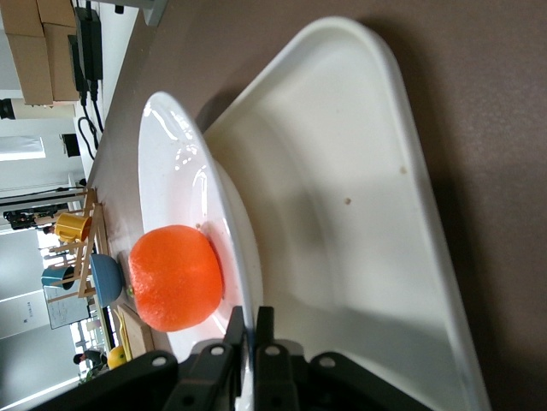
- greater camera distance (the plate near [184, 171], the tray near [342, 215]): plate
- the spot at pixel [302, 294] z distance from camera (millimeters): 185
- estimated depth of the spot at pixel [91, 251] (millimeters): 934
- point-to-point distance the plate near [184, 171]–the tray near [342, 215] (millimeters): 131
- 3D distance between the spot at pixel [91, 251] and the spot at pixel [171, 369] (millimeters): 962
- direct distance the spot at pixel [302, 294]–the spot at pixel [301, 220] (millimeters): 43
